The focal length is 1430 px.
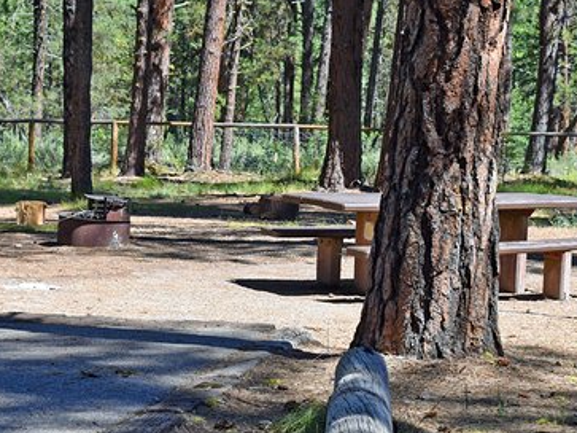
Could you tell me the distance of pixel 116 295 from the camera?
34.8ft

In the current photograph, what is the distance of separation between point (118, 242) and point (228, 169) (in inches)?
690

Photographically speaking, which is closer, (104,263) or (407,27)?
(407,27)

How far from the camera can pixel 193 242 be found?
15174mm

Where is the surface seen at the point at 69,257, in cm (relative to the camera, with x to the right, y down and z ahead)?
(-203, 38, 1321)

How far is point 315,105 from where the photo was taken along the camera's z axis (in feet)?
163

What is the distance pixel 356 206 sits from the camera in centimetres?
1047

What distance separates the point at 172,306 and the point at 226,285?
139 cm

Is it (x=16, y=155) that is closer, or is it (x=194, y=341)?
(x=194, y=341)

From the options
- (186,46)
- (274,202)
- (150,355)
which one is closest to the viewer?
(150,355)

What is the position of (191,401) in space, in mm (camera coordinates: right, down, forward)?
(-440, 839, 6447)

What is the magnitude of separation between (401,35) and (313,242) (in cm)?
868

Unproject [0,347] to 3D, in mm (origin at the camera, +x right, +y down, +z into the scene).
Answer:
(-1573, 717, 7790)

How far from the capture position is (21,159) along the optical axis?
97.0ft

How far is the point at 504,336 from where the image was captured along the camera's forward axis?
883 centimetres

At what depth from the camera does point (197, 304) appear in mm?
10266

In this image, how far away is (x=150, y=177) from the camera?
25845 millimetres

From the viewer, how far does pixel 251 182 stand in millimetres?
26136

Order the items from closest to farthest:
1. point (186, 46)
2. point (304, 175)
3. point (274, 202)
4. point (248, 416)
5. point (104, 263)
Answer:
point (248, 416) < point (104, 263) < point (274, 202) < point (304, 175) < point (186, 46)

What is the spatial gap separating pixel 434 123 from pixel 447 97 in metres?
0.14

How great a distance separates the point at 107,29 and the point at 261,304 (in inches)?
1667

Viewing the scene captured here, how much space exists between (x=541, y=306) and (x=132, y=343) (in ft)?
12.0

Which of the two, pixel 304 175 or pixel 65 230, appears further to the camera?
pixel 304 175
